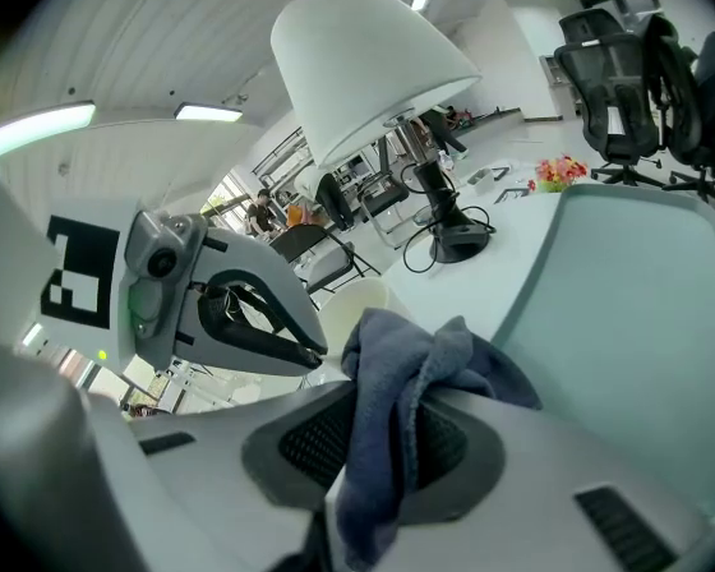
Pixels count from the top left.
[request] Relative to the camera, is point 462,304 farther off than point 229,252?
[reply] Yep.
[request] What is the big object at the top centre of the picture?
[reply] A table lamp with a white shade
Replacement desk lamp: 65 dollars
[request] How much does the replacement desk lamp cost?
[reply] The replacement desk lamp costs 65 dollars.
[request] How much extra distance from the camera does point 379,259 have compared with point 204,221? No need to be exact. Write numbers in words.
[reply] One thousand seven hundred twenty-six millimetres.
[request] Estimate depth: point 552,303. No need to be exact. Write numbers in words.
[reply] One hundred thirty-one millimetres.
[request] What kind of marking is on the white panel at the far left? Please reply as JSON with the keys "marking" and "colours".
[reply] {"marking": "blocky square marker pattern", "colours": ["black", "white"]}
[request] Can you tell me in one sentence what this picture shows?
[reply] A gripper holds a bluish-grey cloth over a white table with a lamp and a pale tray, while another gripper is at the left and chairs and people are in the room behind.
